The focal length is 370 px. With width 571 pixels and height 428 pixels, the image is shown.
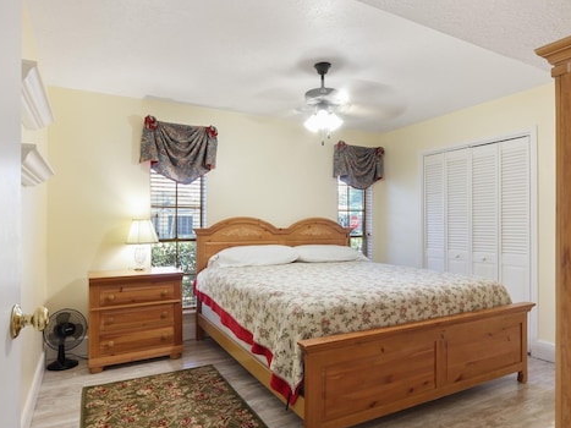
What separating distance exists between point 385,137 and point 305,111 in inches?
63.8

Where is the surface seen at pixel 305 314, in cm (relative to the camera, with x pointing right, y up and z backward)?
(11, -56, -205)

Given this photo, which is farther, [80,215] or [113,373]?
[80,215]

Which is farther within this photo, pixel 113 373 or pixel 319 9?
pixel 113 373

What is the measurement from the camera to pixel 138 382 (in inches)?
109

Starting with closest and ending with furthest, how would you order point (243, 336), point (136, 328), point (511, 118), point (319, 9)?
point (319, 9) → point (243, 336) → point (136, 328) → point (511, 118)

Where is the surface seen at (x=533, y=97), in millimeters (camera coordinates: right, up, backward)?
(2323, 1092, -3550)

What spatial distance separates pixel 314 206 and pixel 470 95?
208 centimetres

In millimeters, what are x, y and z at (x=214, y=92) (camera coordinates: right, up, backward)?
(-684, 1168, -3575)

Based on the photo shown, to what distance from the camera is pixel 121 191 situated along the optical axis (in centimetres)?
366

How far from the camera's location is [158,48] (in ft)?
8.77

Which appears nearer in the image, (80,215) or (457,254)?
(80,215)

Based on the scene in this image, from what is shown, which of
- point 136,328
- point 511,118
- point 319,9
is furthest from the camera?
point 511,118

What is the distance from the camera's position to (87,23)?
2336 mm

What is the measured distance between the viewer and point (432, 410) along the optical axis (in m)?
2.40

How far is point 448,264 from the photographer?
4.38m

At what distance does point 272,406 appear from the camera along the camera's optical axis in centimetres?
241

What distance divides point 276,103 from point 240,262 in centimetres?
169

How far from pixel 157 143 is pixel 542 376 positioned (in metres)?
3.94

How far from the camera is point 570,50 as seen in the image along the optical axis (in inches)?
42.0

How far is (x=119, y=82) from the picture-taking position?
10.9 ft

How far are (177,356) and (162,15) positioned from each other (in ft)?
8.83

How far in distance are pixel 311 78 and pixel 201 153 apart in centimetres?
140
